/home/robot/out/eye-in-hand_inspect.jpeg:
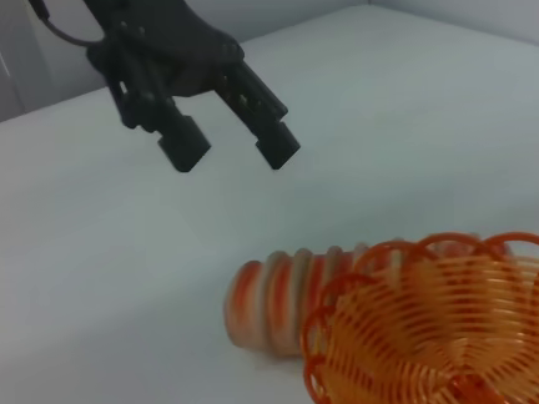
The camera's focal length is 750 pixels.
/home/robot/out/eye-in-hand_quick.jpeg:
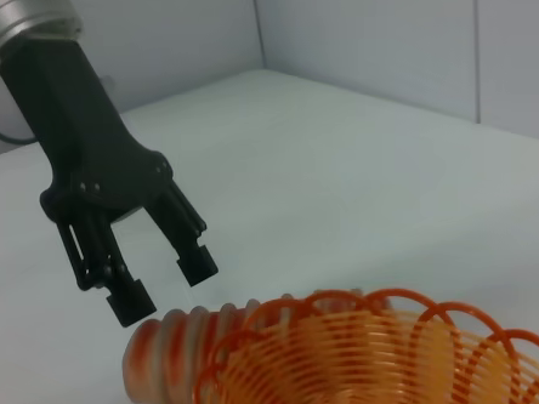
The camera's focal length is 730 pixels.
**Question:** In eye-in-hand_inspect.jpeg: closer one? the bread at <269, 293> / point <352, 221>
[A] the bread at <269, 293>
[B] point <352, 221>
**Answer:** A

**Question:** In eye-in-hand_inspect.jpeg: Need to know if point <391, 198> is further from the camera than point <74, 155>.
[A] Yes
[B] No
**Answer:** B

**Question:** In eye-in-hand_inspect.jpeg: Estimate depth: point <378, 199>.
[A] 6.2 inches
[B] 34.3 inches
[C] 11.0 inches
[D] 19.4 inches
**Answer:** D

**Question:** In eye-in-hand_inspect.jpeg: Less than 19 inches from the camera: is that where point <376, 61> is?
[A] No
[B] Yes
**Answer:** A

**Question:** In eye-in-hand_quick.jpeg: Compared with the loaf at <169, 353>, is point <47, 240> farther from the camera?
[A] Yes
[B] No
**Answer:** A

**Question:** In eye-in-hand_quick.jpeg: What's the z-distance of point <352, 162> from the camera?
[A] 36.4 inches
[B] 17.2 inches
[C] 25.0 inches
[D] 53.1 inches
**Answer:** C

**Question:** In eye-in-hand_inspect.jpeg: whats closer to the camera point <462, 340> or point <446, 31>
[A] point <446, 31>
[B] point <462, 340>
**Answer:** B

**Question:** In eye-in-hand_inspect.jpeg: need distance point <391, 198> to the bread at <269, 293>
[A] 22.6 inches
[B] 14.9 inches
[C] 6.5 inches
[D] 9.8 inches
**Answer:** C

